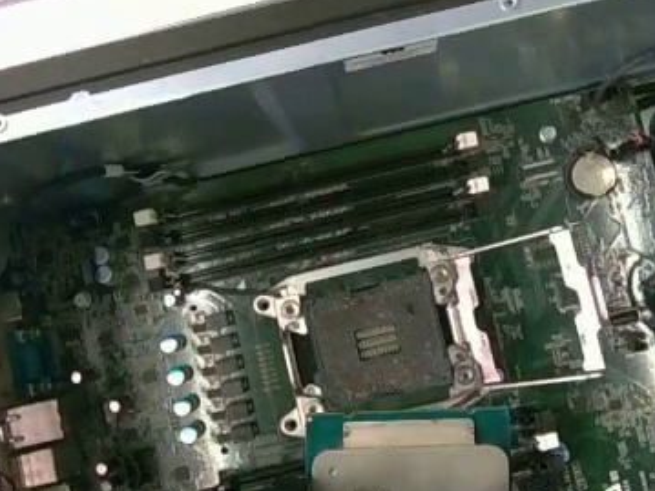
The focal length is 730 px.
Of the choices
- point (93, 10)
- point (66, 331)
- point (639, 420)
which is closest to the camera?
point (639, 420)

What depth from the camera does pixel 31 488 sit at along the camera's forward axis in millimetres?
315

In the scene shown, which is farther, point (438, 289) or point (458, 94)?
point (438, 289)

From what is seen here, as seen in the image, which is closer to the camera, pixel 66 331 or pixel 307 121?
pixel 307 121

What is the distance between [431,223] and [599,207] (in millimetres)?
78

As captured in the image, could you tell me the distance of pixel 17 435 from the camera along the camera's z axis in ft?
1.02

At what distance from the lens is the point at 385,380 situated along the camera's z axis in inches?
12.83

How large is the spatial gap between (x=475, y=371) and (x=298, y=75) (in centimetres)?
16.2

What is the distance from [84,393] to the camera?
13.30 inches

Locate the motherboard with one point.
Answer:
(619, 470)

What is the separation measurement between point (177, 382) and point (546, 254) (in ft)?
0.58

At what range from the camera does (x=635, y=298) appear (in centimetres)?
32.2

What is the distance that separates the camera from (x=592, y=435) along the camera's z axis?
321mm

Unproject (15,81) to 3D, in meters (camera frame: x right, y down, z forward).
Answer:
(-0.082, -0.043, 0.193)

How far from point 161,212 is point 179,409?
89 mm

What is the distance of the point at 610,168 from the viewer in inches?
12.65

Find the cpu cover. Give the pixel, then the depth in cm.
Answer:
(535, 305), 32.6 cm

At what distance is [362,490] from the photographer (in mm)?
156

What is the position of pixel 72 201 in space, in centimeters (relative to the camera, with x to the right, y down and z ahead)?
(-11.3, -1.9, 32.6)
